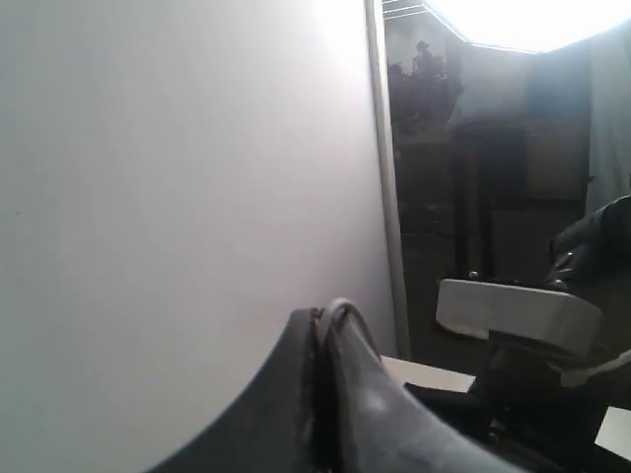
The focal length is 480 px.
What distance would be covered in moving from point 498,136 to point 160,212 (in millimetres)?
2370

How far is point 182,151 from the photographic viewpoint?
84.4 centimetres

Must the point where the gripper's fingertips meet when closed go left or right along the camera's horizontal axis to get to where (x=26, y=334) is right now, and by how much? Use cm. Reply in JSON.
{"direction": "left", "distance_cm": 37.4}

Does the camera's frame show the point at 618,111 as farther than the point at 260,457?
Yes

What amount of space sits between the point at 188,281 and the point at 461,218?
7.309 feet

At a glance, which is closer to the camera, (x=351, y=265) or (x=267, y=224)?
(x=267, y=224)

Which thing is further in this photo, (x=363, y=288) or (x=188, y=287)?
(x=363, y=288)

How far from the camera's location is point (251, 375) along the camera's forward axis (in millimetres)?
1060

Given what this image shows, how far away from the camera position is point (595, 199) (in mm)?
2208

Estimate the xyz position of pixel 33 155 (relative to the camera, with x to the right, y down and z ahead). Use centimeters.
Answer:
(-35.9, -7.5, 62.7)

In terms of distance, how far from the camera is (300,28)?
3.716ft

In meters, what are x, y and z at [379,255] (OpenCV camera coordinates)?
(0.220, 0.139, 1.627)

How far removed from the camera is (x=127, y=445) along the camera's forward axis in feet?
2.579

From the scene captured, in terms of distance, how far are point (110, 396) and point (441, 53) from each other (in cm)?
274.3

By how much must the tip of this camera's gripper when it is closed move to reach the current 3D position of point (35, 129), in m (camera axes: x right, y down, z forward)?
(-0.357, -0.140, 0.509)

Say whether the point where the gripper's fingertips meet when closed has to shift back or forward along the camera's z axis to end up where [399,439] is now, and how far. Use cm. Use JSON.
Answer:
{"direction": "back", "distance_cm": 5.4}

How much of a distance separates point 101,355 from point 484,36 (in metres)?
1.583

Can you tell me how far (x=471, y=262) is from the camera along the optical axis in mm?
2996

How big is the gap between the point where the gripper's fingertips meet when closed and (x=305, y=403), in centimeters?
4.1

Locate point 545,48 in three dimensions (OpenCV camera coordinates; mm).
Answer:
(870, -620, 1838)

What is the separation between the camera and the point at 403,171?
3335 millimetres

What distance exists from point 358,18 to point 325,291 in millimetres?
772

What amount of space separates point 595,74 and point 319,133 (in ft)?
4.917

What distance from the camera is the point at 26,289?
631 millimetres

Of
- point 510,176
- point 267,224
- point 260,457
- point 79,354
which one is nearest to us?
point 260,457

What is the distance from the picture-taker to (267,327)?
109.9 cm

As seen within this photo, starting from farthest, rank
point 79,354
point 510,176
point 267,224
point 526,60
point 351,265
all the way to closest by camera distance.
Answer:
point 510,176
point 526,60
point 351,265
point 267,224
point 79,354
